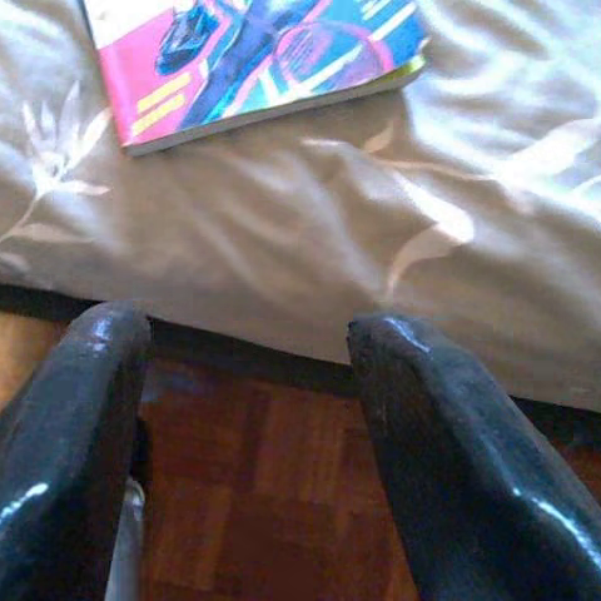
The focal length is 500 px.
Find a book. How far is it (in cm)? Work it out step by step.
Pixel: (252, 61)
Endpoints: (104, 77), (412, 77)
Apparent size = 412 − 104 = 308 px
Real size ≈ 14.6 cm
Depth = focal length × real size ÷ apparent size = 500 × 14.6 ÷ 308 = 23.7 cm
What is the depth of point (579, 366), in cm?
28.5
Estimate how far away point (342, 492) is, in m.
0.655
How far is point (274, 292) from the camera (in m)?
0.277
